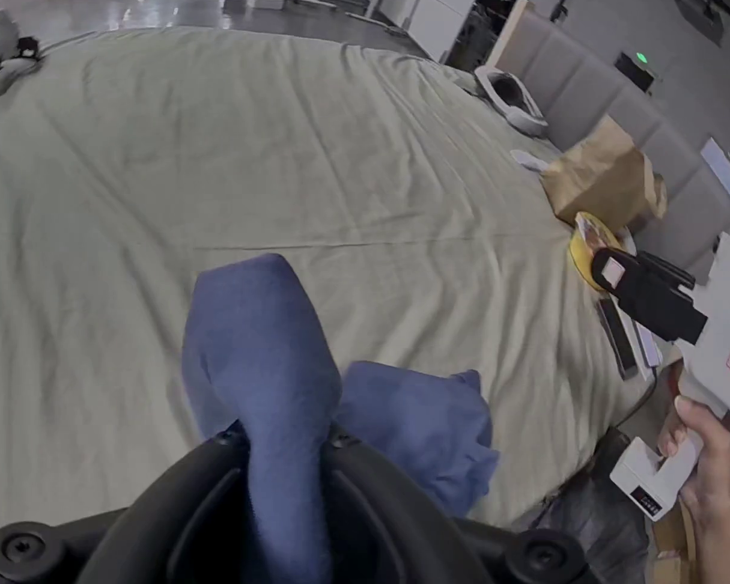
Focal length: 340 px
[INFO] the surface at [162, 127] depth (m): 0.390
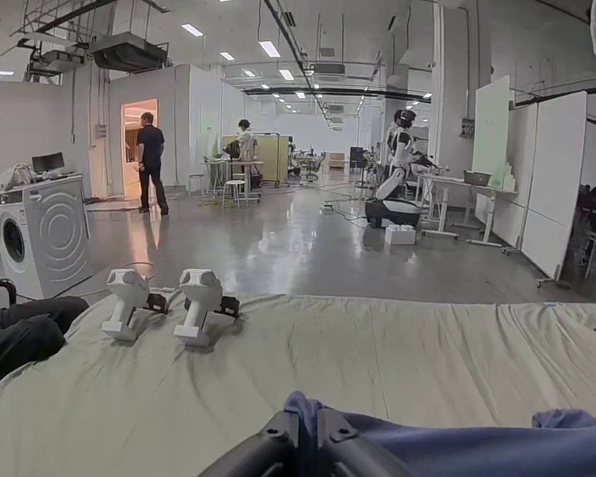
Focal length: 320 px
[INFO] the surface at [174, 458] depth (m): 0.403
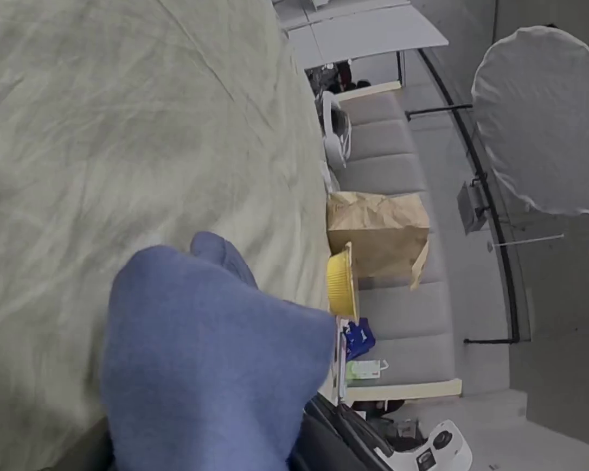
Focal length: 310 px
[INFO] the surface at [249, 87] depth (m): 0.313
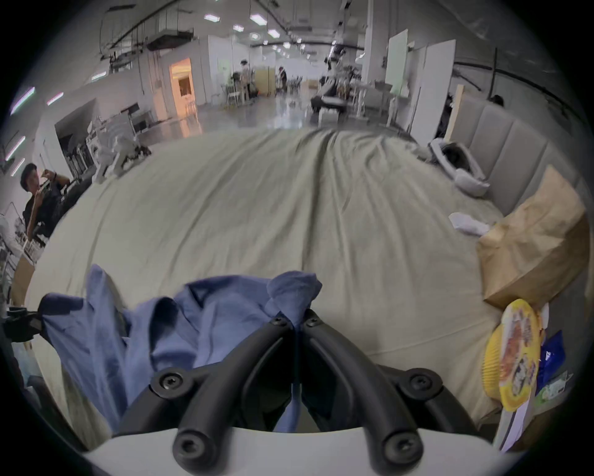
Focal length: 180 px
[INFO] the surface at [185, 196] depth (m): 0.322
